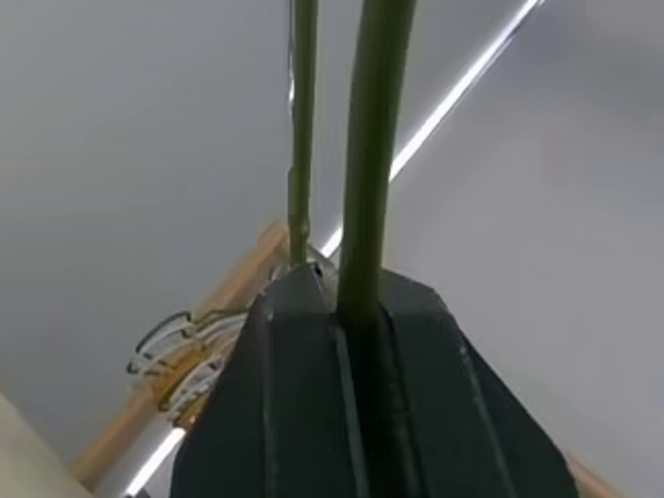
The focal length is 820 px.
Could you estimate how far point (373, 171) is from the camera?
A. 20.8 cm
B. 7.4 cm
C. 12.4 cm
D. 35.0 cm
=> B
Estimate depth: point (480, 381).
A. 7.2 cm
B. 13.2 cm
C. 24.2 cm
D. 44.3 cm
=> A
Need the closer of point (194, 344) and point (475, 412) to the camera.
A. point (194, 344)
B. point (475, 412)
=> B
